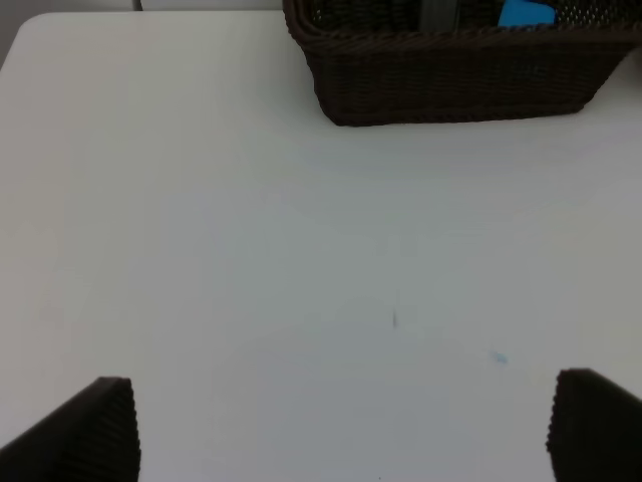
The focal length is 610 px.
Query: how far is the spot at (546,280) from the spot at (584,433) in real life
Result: Straight line: 15.3 inches.
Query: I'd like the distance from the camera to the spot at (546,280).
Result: About 18.8 inches from the camera.
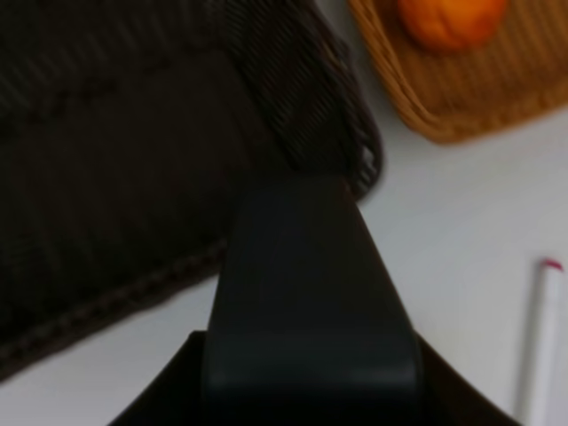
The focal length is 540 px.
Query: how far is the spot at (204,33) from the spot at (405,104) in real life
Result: Straight line: 5.7 inches.
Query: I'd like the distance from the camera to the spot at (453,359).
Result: About 4.0 inches from the camera.
